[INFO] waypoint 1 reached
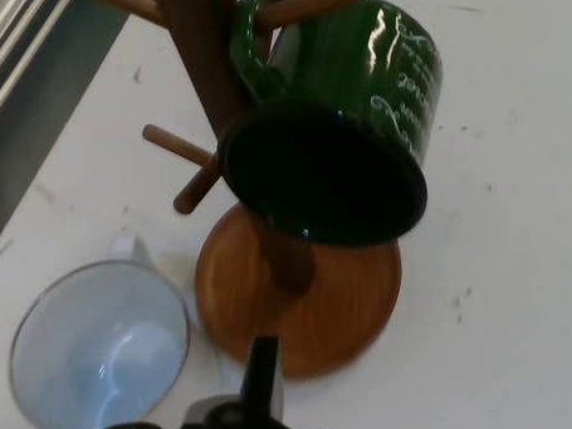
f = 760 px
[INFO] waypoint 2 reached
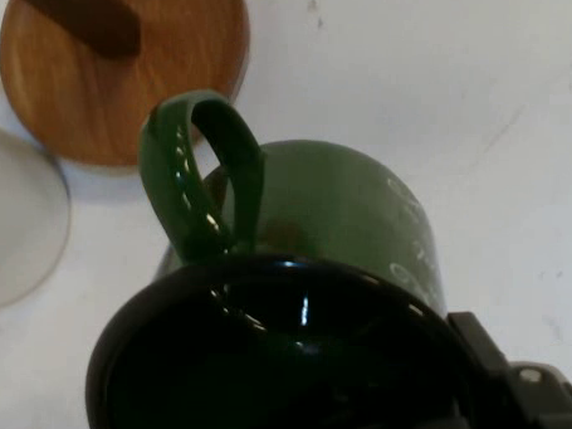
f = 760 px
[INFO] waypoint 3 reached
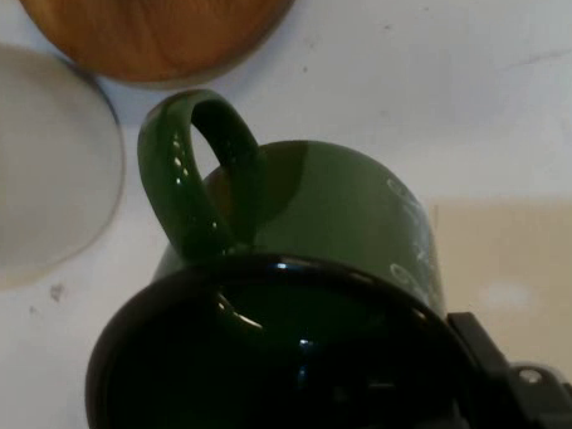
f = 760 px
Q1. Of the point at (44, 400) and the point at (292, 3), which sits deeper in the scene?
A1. point at (44, 400)

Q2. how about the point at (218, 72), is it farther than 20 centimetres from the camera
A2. Yep.

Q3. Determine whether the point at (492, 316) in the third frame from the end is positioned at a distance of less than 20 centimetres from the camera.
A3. Nope.

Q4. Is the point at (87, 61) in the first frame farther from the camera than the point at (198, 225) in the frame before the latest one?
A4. Yep.

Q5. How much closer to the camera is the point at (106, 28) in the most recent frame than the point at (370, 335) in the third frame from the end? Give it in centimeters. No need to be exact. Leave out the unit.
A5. 16

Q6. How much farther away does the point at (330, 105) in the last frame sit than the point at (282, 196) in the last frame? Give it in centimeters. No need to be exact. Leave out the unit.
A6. 16

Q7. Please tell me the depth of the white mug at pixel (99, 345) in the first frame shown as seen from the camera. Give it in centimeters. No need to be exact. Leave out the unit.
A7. 54

